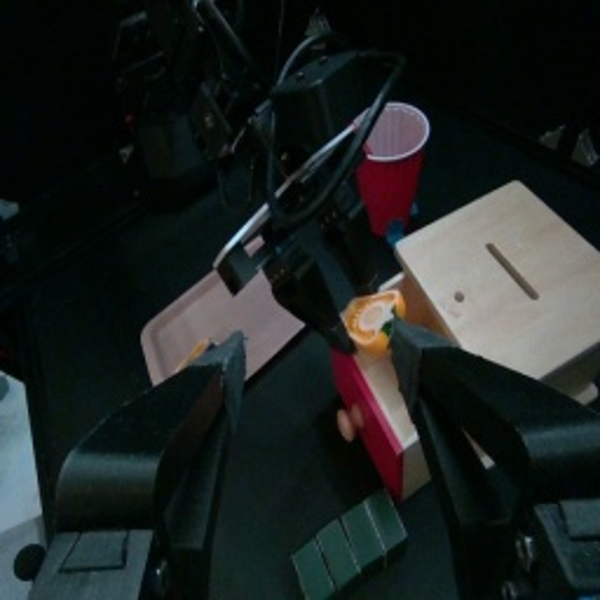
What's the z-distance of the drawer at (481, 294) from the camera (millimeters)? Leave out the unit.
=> 306
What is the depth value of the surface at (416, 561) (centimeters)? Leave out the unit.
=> 30.7
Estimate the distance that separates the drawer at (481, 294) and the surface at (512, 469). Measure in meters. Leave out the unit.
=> 0.256
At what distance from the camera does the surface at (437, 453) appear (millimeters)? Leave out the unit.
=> 112
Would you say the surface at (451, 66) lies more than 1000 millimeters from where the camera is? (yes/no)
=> no
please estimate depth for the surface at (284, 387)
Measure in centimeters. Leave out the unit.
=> 41.1
